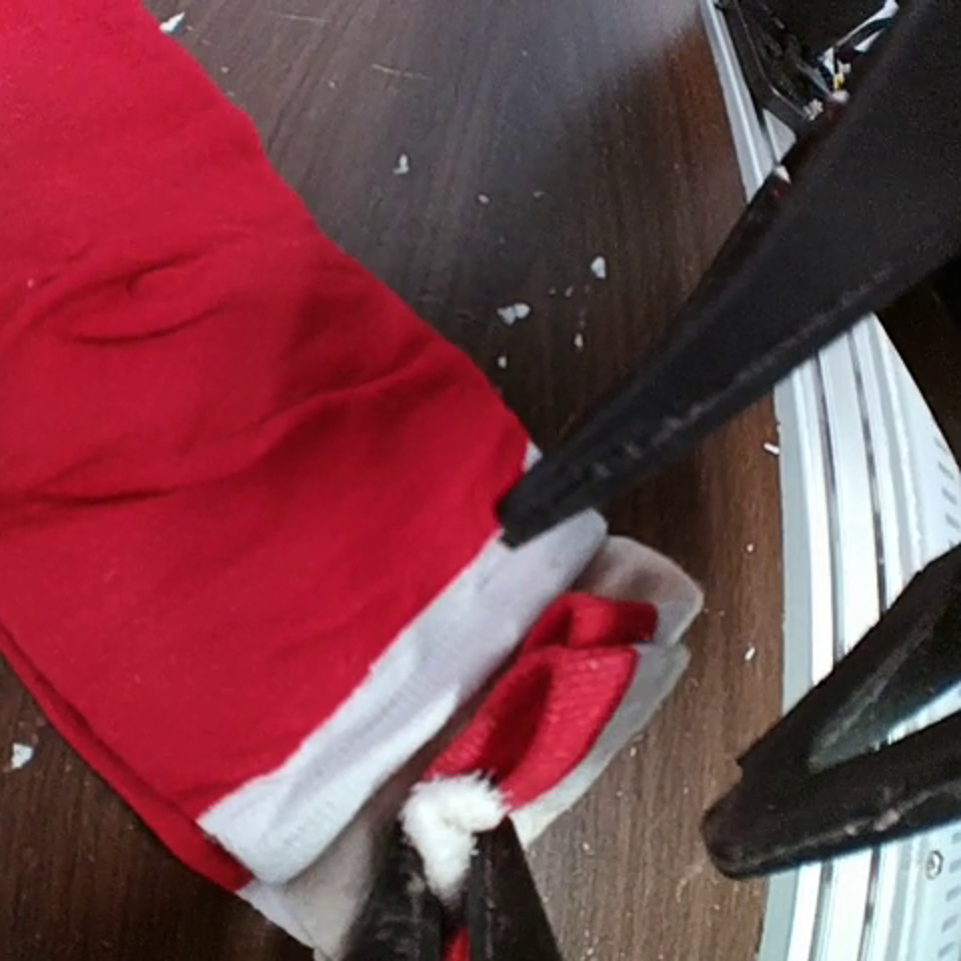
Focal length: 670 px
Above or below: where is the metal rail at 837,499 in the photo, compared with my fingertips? above
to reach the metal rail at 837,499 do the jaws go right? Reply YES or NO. YES
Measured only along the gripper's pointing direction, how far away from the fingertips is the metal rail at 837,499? 102 mm
